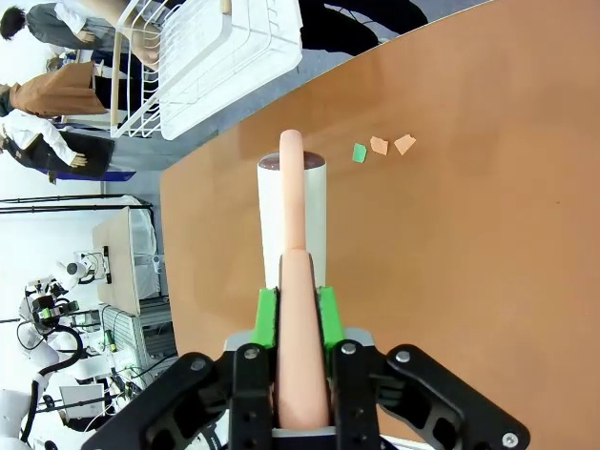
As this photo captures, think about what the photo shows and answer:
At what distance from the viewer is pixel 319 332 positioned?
15.0cm

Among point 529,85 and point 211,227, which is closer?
point 529,85

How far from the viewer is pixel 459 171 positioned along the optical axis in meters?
0.403

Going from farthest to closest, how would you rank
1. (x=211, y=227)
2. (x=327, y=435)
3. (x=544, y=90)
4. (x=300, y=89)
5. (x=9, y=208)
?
(x=9, y=208) → (x=211, y=227) → (x=300, y=89) → (x=544, y=90) → (x=327, y=435)

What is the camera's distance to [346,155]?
0.547 meters

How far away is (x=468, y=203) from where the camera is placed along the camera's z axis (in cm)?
39.5

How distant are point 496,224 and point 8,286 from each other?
365.9cm

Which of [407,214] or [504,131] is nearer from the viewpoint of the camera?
[504,131]

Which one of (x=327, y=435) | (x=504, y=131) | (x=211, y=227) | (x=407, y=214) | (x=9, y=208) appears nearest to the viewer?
(x=327, y=435)

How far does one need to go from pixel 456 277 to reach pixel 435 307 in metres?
0.053

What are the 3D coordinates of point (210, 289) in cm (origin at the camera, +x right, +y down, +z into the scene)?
(-25.0, 17.9, 92.6)

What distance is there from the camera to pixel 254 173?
74.9 centimetres

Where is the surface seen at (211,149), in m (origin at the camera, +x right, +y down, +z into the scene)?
(-0.246, -0.210, 0.919)

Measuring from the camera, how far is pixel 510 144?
346 mm

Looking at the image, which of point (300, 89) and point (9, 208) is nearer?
point (300, 89)

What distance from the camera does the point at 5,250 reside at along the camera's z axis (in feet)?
7.917

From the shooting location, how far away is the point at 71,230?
2.961 metres

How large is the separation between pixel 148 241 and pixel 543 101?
2121 millimetres

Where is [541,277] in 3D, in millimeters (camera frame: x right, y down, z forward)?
(277, 60, 324)

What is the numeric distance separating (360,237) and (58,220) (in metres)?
3.445

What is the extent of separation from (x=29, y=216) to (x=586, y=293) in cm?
381.7

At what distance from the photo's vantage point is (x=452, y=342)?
41.2 cm

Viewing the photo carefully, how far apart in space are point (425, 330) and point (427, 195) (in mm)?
186
